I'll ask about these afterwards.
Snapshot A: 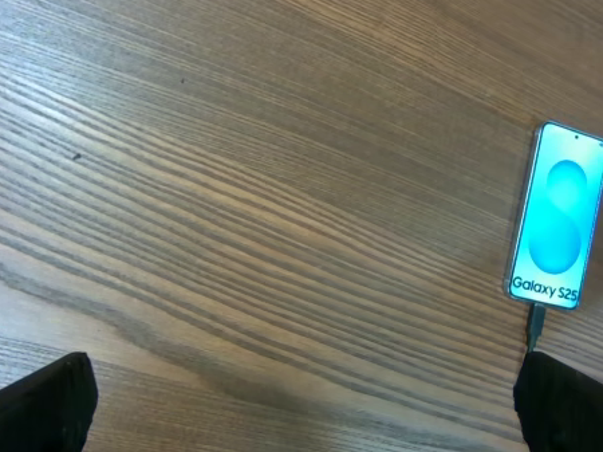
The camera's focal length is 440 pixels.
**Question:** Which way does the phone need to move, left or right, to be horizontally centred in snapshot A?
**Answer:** Left

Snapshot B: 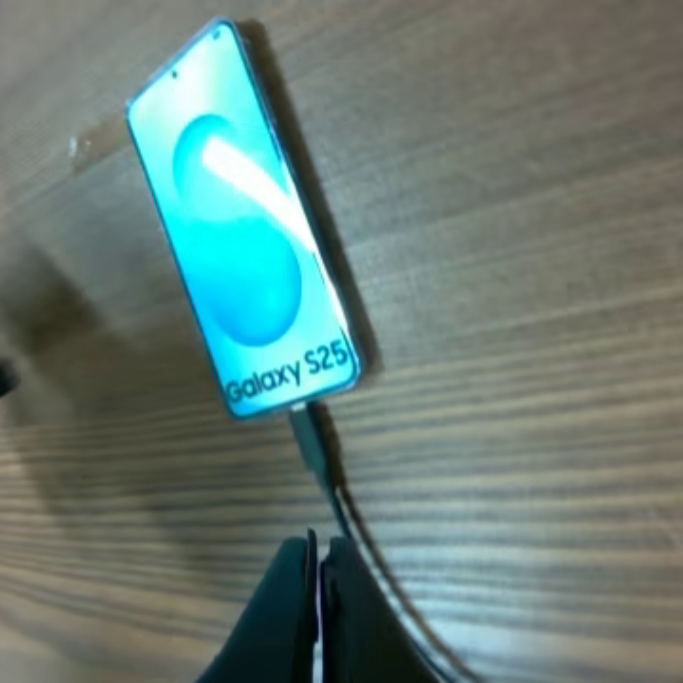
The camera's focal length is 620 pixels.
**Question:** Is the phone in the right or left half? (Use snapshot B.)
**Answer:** Left

